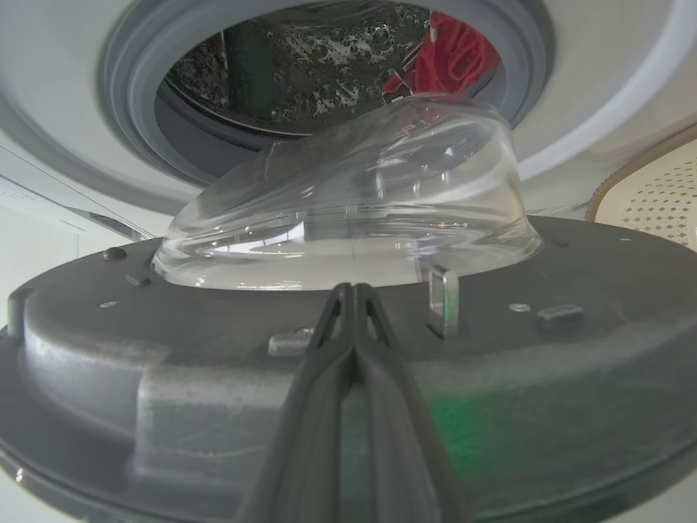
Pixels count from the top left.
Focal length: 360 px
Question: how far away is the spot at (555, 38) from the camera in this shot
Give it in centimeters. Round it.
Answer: Its depth is about 20 cm.

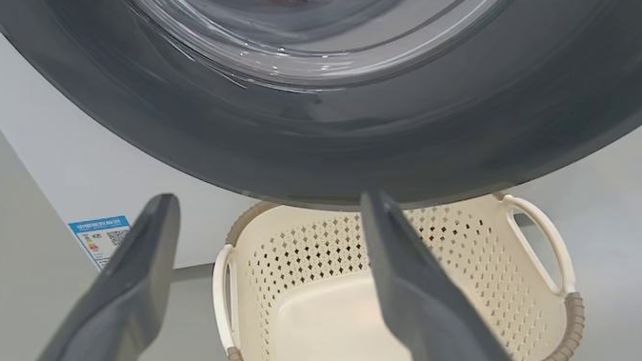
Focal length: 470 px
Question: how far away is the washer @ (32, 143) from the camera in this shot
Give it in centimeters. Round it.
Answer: Its depth is about 40 cm.

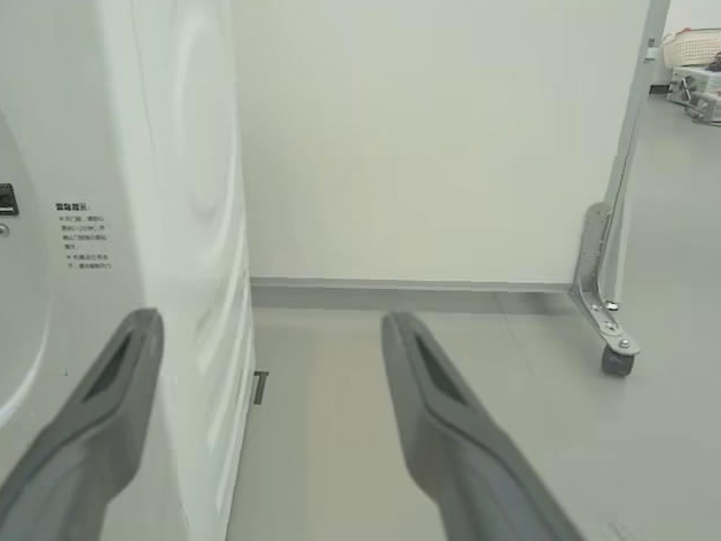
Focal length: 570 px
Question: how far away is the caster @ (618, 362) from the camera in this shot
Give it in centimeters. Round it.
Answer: Its depth is about 94 cm.

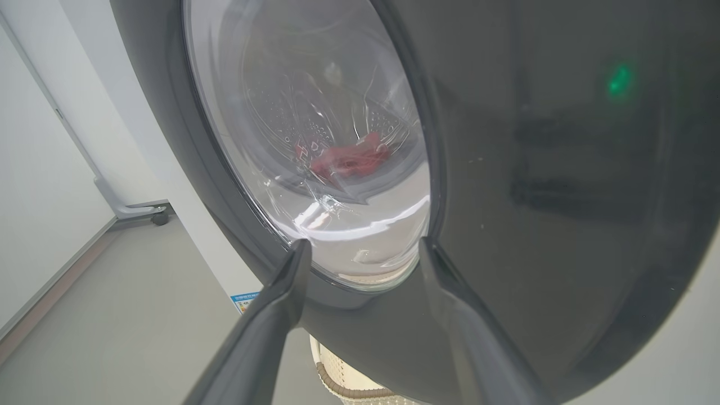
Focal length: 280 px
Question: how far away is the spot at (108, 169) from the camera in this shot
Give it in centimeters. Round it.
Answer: Its depth is about 95 cm.

